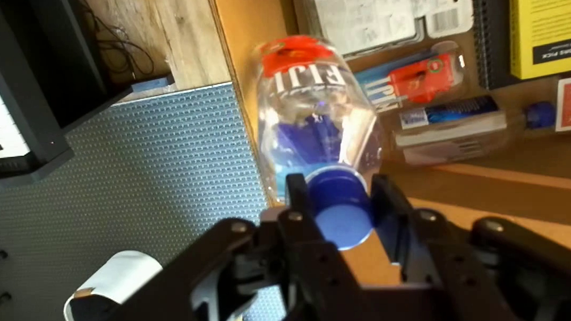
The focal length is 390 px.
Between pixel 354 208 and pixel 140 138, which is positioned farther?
pixel 140 138

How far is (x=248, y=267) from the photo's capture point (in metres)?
0.116

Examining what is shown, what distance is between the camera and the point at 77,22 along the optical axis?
4.722ft

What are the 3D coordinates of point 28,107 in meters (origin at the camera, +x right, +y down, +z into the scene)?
(-0.606, -0.124, 0.898)

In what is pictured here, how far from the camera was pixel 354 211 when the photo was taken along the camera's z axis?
0.157 metres

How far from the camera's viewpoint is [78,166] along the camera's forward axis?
5.901ft

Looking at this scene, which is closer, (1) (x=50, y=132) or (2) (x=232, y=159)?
(1) (x=50, y=132)

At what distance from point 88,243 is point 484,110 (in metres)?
2.073

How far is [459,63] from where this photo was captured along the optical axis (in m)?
0.443

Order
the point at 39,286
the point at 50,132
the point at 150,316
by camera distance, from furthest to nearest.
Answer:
1. the point at 39,286
2. the point at 50,132
3. the point at 150,316

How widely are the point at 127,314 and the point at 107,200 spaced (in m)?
1.956

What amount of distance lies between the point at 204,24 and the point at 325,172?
1379mm

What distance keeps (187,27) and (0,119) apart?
0.755m

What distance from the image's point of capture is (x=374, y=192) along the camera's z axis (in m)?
0.164

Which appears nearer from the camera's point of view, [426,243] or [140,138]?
[426,243]

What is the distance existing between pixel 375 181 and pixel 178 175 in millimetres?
1622

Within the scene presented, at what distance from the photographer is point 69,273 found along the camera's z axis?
2.156 meters

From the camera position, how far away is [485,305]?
3.19 inches

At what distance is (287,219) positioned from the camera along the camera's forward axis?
0.126m

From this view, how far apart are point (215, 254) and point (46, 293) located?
2727mm

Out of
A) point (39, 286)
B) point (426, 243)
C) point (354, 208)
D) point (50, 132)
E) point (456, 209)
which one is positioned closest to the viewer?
point (426, 243)

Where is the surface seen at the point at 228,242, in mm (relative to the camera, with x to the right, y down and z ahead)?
(-17, 24, 111)

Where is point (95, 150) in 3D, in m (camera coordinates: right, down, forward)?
(-0.860, -0.046, 1.736)
